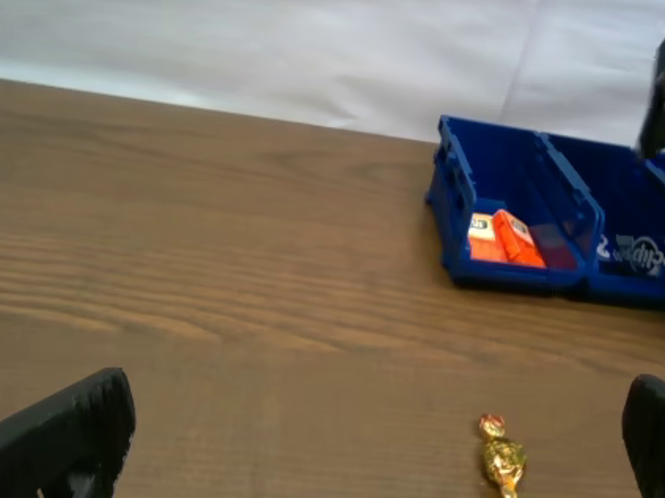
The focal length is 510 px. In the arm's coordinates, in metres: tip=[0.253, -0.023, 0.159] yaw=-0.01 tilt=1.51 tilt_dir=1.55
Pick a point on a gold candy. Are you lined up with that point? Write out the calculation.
Gold candy: pixel (502, 451)
Spot straight below the gripper: below the picture
Error right in the picture ≈ 0.093 m
Error up in the picture ≈ 0.109 m
Picture right, in the arm's axes = (cos(yaw), sin(yaw)) = (cos(-0.01), sin(-0.01)) = (1.000, -0.010)
Picture up, in the arm's axes = (-sin(yaw), cos(yaw)) = (0.010, 1.000)
Move = error right · picture right + error up · picture up = 0.093 · (1.000, -0.010) + 0.109 · (0.010, 1.000) = (0.094, 0.108) m
Target = tip + move = (0.253, -0.023) + (0.094, 0.108) = (0.347, 0.085) m
Length of the move = √(0.094² + 0.108²) = 0.143 m
Lined up (within 0.02 m)? 0.143 ≥ 0.02, so no
